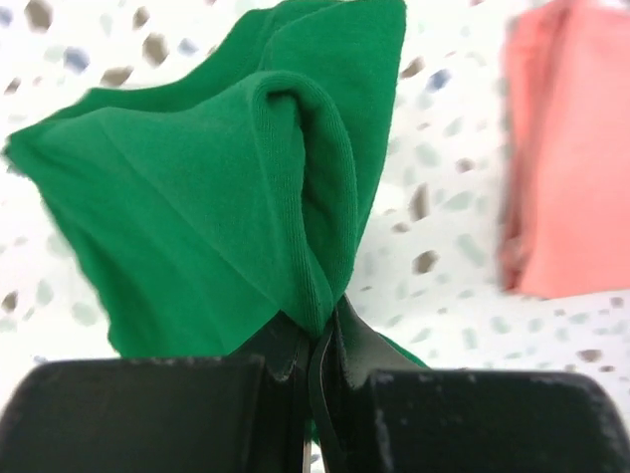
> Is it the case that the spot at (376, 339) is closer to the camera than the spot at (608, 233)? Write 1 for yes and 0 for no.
1
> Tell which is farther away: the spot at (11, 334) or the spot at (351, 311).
The spot at (11, 334)
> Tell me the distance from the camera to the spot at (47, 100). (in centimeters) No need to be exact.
Approx. 25 cm
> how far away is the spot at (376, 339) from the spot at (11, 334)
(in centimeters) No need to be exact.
Approx. 28 cm
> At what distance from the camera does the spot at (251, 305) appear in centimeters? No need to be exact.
Approx. 16 cm
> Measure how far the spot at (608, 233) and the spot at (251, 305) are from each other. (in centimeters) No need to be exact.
Approx. 28 cm
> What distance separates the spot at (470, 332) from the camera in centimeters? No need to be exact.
Approx. 31 cm
